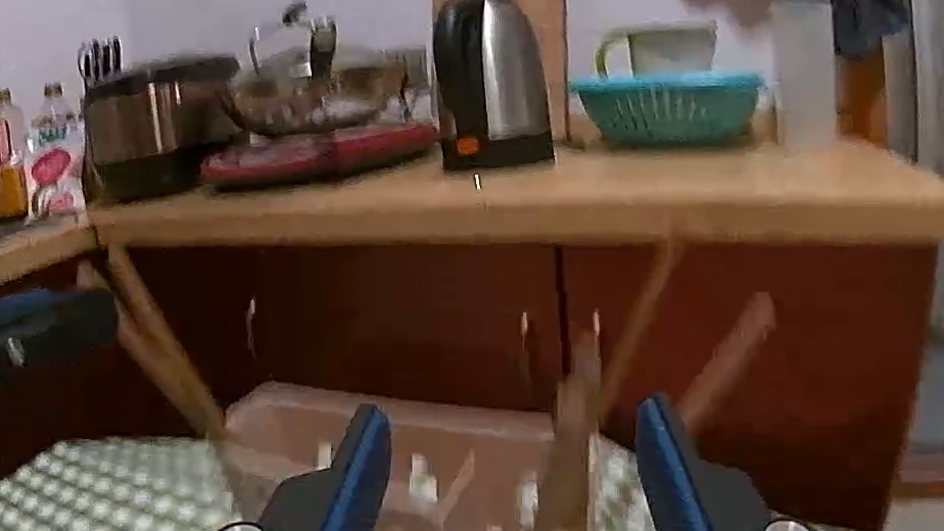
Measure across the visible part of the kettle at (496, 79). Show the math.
Actual span ≈ 13.5 cm
Edges: (436, 86), (543, 74)
Span in pixels = √((543 − 436)² + (86 − 74)²) = 108 px
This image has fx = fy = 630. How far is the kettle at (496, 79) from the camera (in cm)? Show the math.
Distance from the camera = focal length × actual span / span in pixels = 630 × 13.5 / 108 = 78.8 cm
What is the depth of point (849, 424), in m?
0.56
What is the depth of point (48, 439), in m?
0.70
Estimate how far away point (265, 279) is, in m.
0.72
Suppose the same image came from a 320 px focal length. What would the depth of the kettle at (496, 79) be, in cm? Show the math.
Distance from the camera = focal length × actual span / span in pixels = 320 × 13.5 / 108 = 40.0 cm
